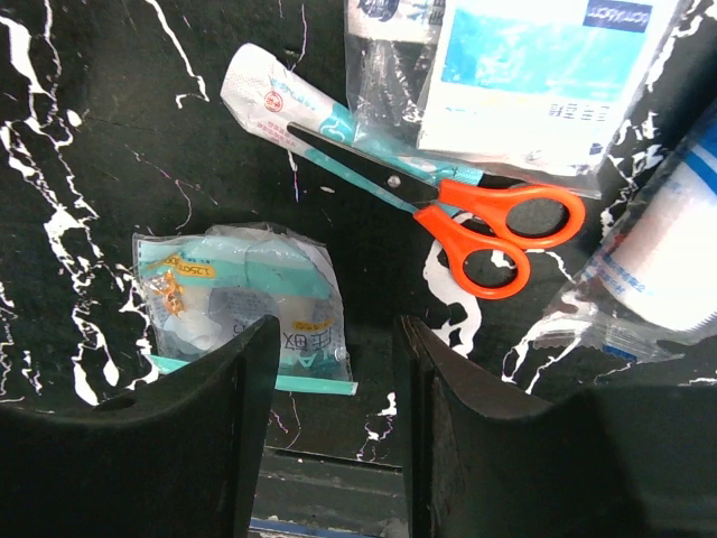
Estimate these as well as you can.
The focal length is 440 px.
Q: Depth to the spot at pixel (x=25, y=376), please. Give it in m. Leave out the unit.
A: 0.197
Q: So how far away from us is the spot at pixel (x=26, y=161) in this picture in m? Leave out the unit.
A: 0.141
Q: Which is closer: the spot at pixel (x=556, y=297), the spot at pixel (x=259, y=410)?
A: spot at pixel (x=259, y=410)
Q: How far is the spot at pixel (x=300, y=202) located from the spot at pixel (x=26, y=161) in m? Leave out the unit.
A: 0.090
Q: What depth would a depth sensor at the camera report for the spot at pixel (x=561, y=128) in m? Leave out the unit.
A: 0.108
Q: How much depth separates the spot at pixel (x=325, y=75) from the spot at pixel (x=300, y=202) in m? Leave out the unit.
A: 0.021
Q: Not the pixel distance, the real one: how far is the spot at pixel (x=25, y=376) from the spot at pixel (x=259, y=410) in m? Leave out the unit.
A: 0.149
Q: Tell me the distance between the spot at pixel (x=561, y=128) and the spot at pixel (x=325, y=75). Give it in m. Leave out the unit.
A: 0.063
